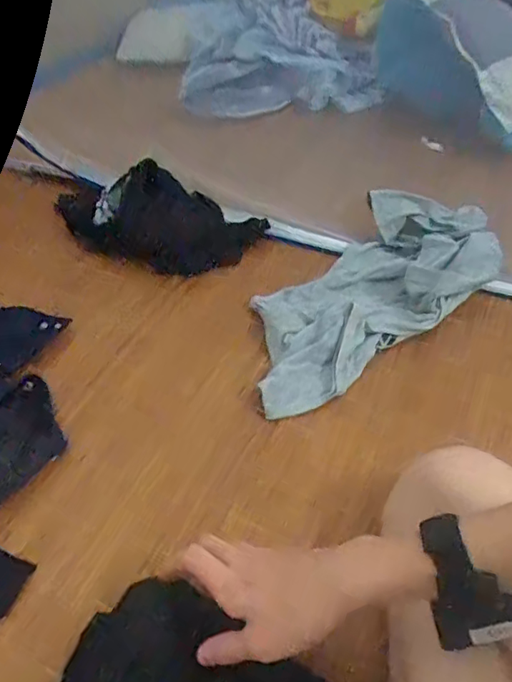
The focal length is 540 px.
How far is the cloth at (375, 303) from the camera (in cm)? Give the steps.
Edges: (261, 402), (486, 215)
True size ~ 37.3 cm
Apparent size = sqrt((486 - 261)**2 + (402 - 215)**2) = 293 px
Distance from the camera = focal length * true size / apparent size = 540 * 37.3 / 293 = 68.7 cm
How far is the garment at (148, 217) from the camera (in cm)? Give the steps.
Edges: (55, 205), (268, 228)
True size ~ 31.7 cm
Apparent size = sqrt((268 - 55)**2 + (228 - 205)**2) = 214 px
Distance from the camera = focal length * true size / apparent size = 540 * 31.7 / 214 = 80.0 cm
